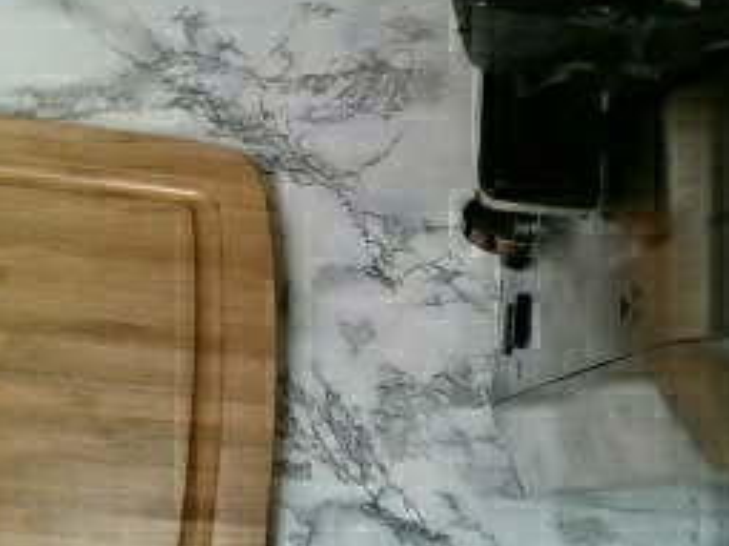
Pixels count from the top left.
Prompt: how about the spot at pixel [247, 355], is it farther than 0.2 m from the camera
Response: yes

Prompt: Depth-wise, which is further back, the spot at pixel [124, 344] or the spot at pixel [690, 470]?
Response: the spot at pixel [124, 344]

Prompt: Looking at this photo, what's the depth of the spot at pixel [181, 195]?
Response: ~0.300 m

